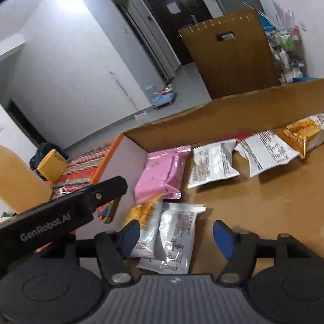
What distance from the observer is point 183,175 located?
0.244 metres

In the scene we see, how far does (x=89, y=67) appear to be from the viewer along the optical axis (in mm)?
2351

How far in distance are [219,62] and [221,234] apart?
2.859 feet

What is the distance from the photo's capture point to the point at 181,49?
382.9 cm

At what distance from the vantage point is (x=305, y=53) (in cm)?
104.1

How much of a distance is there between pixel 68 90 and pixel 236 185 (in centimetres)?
329.2

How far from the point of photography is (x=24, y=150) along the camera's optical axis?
2.119 metres

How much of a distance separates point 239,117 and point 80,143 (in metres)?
3.728

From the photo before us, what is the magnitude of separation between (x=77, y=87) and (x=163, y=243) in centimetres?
312.4

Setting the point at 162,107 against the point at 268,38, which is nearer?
the point at 268,38

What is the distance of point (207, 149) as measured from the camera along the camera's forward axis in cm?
23.8

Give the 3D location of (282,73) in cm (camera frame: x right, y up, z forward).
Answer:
(110.3, 88.1, 132.7)

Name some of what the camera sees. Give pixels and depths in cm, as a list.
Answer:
- cardboard box (226, 117): 23.4 cm
- white packets (176, 239): 17.6 cm
- pink packet (162, 174): 24.2 cm

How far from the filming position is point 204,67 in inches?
31.54

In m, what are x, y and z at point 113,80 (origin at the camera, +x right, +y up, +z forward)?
(-0.731, 1.200, 2.466)

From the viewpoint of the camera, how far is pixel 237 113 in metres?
0.224

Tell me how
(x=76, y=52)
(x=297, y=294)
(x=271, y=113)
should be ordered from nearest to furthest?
(x=297, y=294) < (x=271, y=113) < (x=76, y=52)
